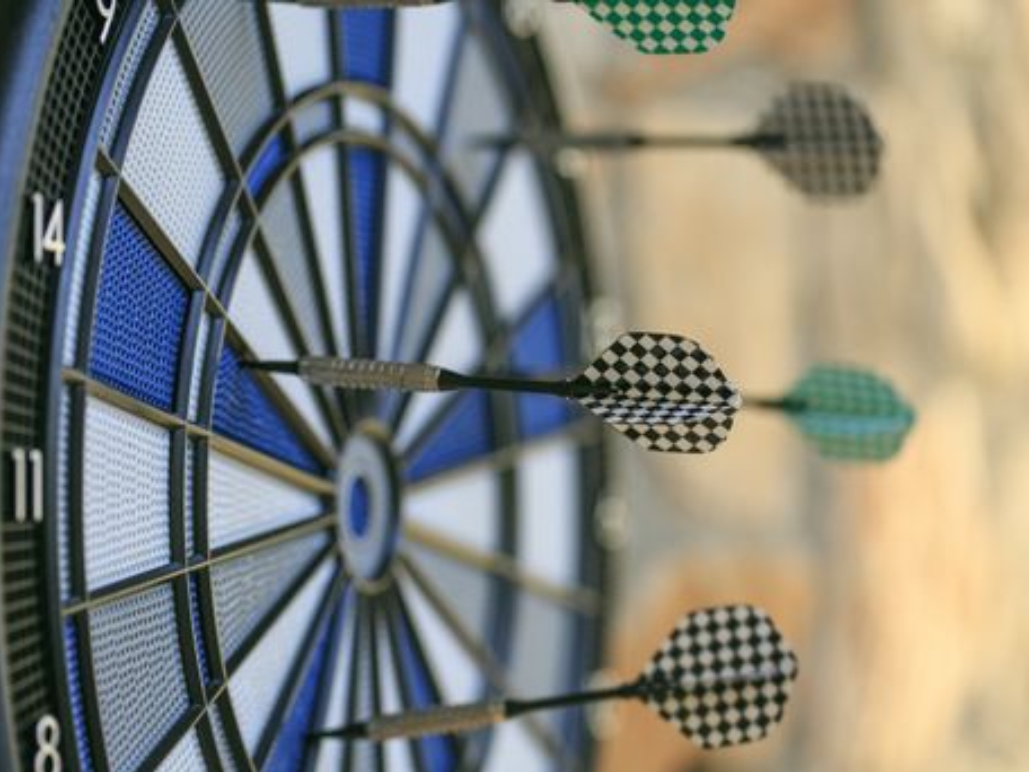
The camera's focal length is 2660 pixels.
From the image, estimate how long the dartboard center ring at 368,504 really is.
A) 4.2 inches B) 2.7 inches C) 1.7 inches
C
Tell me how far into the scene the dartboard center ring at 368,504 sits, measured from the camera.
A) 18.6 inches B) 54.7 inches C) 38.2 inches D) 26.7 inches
D
